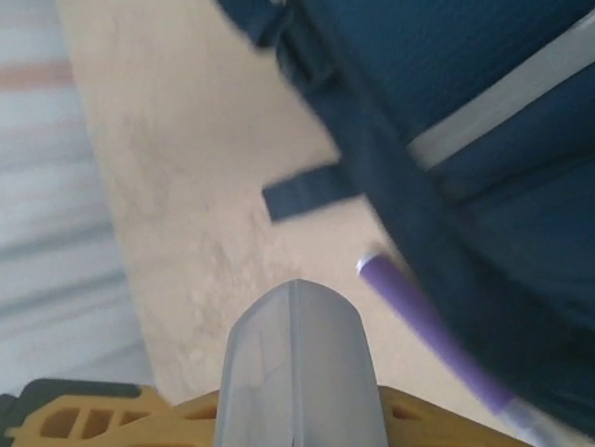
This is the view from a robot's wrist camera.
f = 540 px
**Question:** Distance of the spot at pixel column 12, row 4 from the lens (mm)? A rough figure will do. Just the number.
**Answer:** 686

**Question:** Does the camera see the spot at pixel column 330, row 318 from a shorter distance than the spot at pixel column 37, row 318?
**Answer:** yes

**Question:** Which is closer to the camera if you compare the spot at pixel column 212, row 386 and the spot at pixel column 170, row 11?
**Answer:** spot at pixel column 170, row 11

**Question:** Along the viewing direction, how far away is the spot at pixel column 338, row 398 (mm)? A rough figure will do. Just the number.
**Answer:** 61

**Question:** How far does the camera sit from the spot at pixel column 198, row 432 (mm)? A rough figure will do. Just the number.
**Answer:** 74

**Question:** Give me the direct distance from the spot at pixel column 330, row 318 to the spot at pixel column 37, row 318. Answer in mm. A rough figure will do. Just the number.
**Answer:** 736

